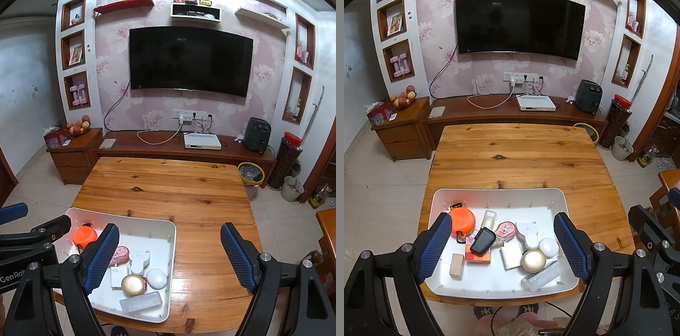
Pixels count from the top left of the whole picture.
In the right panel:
Operator: camera to the orange round case near 461,220 distance pls
Answer in a sentence.
Robot: The orange round case near 461,220 has a depth from the camera of 13.5 in.
Operator: Say the depth of the pink tape dispenser near 505,229. Answer in a sentence.
Robot: The depth of the pink tape dispenser near 505,229 is 14.1 in.
Operator: Camera-to-colour-block cube near 477,258 range? Answer in a sentence.
Robot: In camera coordinates, the colour-block cube near 477,258 has a depth of 11.2 in.
Operator: Does the white tray near 443,196 or the wooden table near 514,155 sit farther from the camera? Answer in a sentence.
Robot: As for the white tray near 443,196 and the wooden table near 514,155, the farther away is the wooden table.
Operator: Assess if the white earbud case near 549,248 is at a larger distance from the camera than the black car key near 482,240. (yes/no)
Robot: yes
